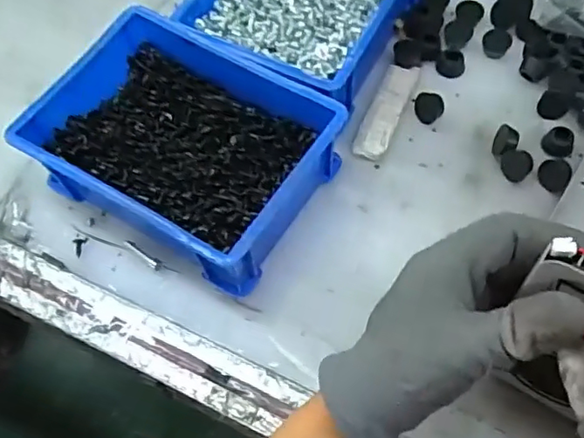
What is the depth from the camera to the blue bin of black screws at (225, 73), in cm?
43.6
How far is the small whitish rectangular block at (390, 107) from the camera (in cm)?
48.3
